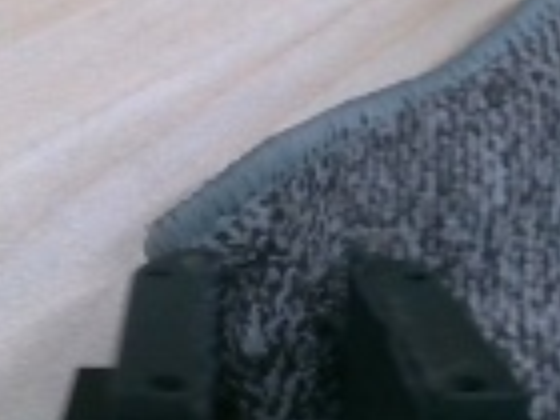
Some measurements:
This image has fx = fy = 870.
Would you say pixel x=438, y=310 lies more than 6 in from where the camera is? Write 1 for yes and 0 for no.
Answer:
0
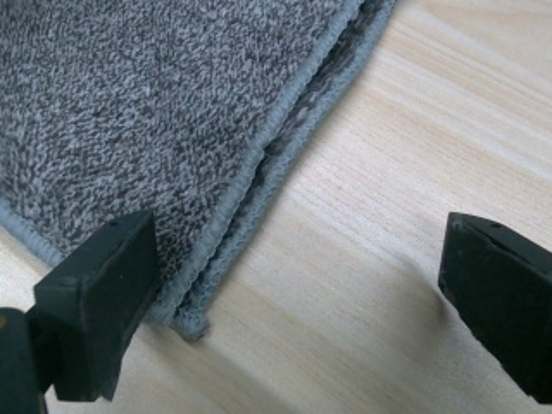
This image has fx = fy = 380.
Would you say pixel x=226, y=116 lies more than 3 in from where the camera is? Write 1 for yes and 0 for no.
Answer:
1
